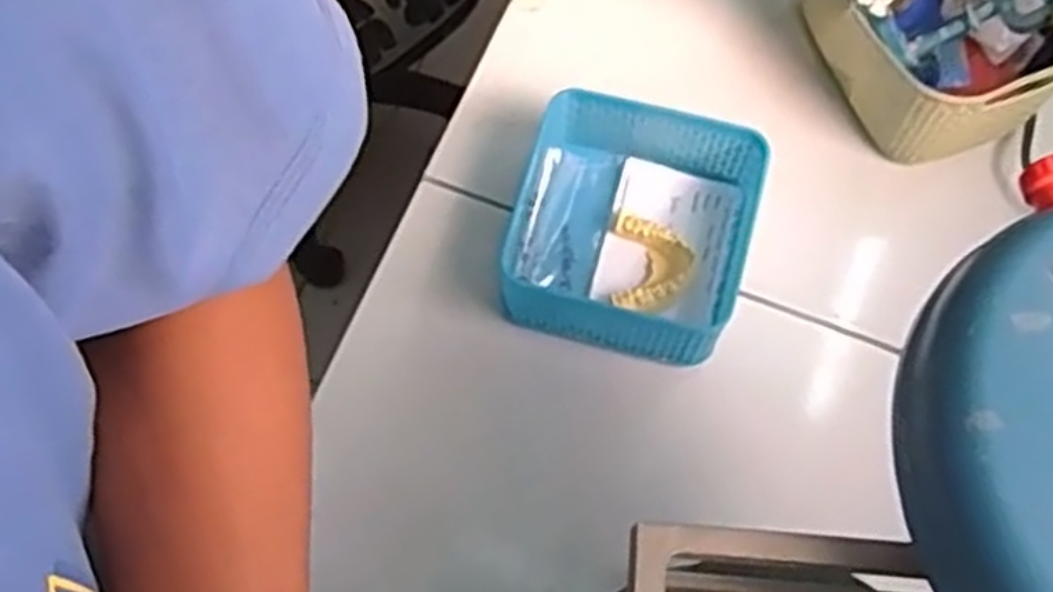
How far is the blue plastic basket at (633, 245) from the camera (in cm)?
60.5
